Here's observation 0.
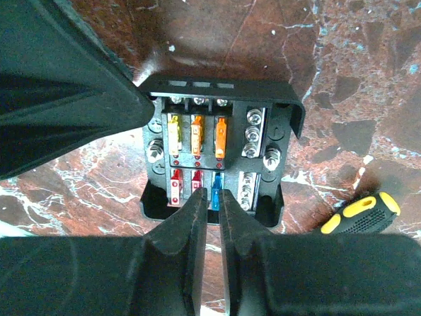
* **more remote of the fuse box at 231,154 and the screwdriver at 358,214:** the screwdriver
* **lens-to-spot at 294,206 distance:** 204 millimetres
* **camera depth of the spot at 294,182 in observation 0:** 193 millimetres
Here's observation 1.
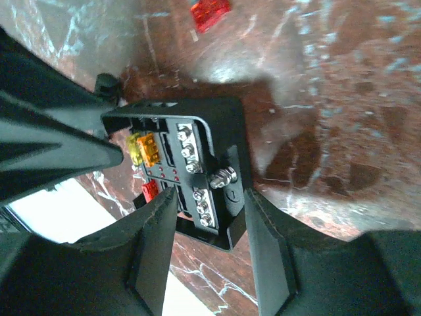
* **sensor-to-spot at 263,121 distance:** 135 millimetres
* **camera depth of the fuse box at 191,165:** 134 millimetres
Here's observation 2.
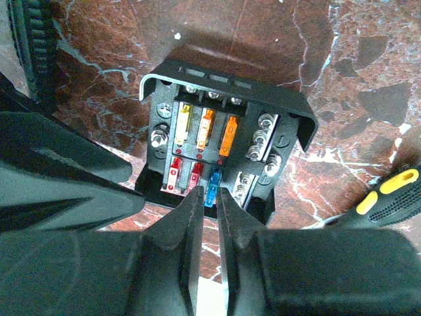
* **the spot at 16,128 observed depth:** 125 millimetres
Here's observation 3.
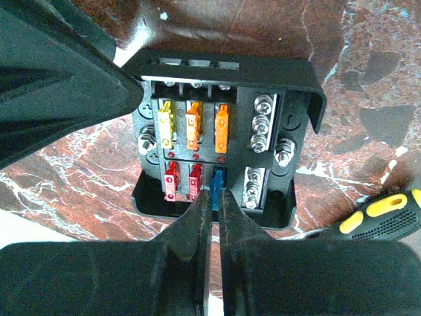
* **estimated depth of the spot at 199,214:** 103 millimetres
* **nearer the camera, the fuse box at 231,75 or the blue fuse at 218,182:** the fuse box
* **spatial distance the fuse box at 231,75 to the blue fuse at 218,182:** 57 millimetres
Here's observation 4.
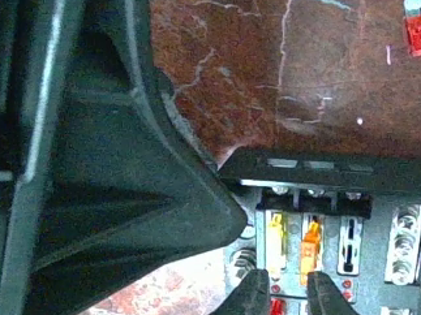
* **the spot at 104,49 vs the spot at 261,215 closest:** the spot at 104,49
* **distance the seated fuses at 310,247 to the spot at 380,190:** 31 millimetres
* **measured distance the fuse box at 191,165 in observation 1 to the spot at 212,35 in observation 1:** 66 millimetres
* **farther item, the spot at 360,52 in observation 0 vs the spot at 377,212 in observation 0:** the spot at 377,212 in observation 0
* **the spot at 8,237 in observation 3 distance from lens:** 265 millimetres
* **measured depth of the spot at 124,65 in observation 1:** 177 millimetres
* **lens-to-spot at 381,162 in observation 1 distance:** 111 millimetres
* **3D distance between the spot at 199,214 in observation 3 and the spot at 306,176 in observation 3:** 95 millimetres
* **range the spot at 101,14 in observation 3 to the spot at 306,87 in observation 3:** 97 millimetres
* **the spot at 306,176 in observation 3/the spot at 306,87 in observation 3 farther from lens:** the spot at 306,176 in observation 3
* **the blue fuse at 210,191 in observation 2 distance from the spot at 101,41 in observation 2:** 107 millimetres
